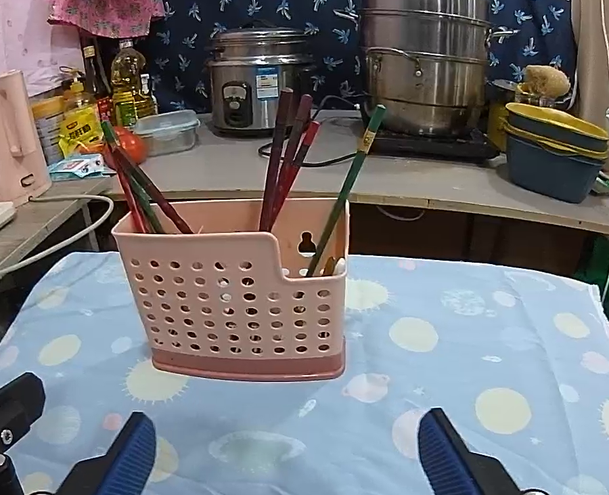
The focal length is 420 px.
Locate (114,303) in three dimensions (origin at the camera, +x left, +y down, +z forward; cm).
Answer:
(22.8, 6.2, 46.7)

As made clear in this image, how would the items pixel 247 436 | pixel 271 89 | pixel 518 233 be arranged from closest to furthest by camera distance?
pixel 247 436, pixel 518 233, pixel 271 89

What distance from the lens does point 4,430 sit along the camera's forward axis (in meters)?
0.095

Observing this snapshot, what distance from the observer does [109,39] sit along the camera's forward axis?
43.01 inches

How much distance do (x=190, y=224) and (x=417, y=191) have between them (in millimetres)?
428

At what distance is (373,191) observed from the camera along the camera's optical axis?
0.665 m

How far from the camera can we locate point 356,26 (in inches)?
41.09

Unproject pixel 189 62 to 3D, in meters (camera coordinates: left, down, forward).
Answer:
(0.339, -0.576, 1.168)

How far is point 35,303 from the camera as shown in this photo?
472mm

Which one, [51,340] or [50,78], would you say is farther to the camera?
[50,78]

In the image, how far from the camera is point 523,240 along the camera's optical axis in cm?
77.1

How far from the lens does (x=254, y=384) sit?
354mm

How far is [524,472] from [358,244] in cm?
58.3

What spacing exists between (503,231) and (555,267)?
0.156 m

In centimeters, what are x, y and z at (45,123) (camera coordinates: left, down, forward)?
(59.6, -31.5, 82.3)

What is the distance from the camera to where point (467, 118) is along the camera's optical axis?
80.7cm

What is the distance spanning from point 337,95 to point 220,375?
1.014 meters

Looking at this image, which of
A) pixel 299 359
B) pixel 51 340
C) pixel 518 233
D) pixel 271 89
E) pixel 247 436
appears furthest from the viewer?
pixel 271 89

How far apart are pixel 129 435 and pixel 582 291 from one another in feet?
1.865

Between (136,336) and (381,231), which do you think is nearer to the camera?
(136,336)

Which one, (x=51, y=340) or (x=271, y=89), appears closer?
(x=51, y=340)

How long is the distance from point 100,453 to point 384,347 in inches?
10.83

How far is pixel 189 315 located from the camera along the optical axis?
1.101 feet
